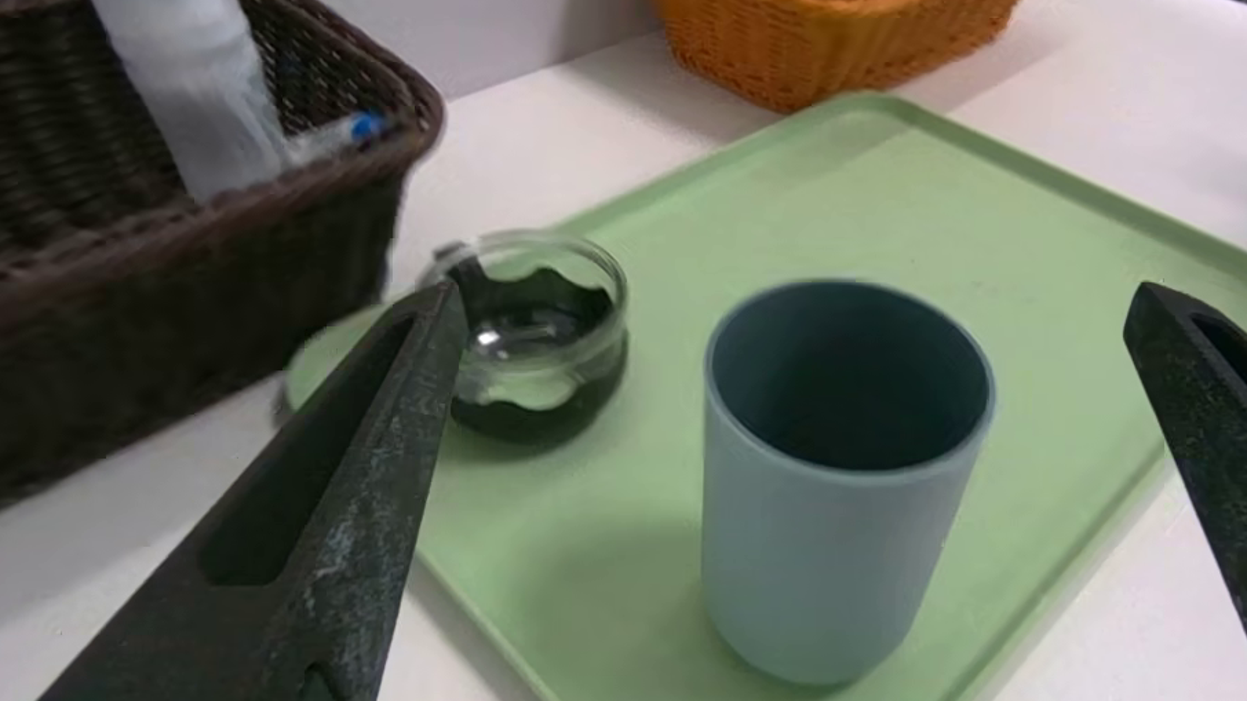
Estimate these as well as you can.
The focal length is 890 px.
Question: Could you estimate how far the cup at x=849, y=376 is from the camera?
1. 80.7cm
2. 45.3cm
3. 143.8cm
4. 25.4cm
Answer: 4. 25.4cm

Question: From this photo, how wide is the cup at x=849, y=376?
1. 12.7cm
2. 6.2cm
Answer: 2. 6.2cm

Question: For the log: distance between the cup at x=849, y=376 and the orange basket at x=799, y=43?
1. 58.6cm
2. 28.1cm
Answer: 2. 28.1cm

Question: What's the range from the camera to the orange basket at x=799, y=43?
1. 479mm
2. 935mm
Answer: 1. 479mm

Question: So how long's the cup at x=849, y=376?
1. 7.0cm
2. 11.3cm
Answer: 2. 11.3cm

